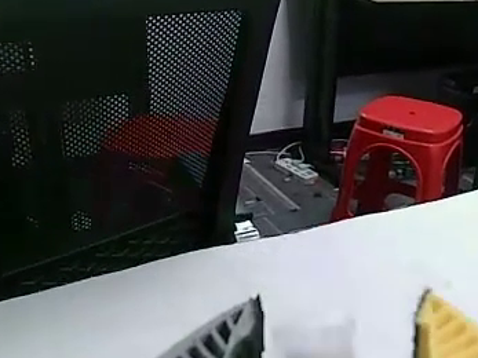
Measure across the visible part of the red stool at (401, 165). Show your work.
True span ~ 37.6 cm
Endpoints: (344, 154), (459, 177)
Span in the image = sqrt((459 - 344)**2 + (177 - 154)**2) = 117 px
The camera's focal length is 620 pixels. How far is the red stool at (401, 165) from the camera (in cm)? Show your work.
Distance = focal length * true span / span in the image = 620 * 37.6 / 117 = 199.2 cm
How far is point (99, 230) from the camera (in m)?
0.565
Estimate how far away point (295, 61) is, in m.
2.381
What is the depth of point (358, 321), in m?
0.410
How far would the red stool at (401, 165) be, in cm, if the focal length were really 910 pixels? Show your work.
Distance = focal length * true span / span in the image = 910 * 37.6 / 117 = 292.4 cm
